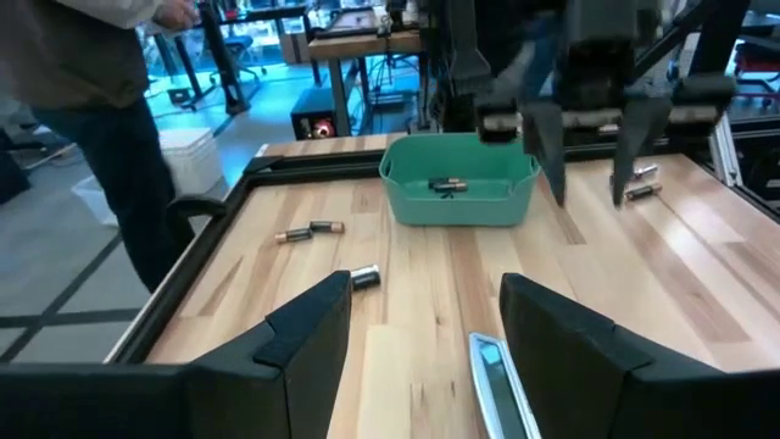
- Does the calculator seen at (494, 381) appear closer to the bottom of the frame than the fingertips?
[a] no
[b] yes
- b
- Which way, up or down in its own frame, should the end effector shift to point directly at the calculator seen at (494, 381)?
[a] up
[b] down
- b
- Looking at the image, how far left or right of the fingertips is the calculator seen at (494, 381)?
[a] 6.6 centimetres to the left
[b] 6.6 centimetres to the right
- b
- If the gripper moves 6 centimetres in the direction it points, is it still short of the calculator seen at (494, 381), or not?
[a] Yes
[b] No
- a
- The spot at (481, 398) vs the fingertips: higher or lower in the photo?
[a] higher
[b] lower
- b
